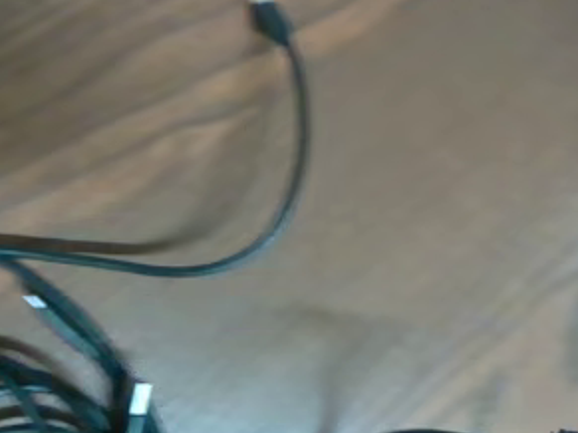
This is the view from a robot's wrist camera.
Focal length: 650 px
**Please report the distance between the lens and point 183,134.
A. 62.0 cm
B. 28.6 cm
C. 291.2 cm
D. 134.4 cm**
B. 28.6 cm

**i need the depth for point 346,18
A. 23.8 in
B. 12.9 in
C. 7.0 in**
B. 12.9 in

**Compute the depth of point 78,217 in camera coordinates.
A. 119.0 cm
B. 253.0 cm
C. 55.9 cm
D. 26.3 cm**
D. 26.3 cm

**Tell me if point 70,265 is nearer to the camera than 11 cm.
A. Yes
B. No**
B. No

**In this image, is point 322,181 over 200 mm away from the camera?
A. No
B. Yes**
B. Yes

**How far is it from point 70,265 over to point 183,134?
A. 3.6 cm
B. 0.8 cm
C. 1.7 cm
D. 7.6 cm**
D. 7.6 cm

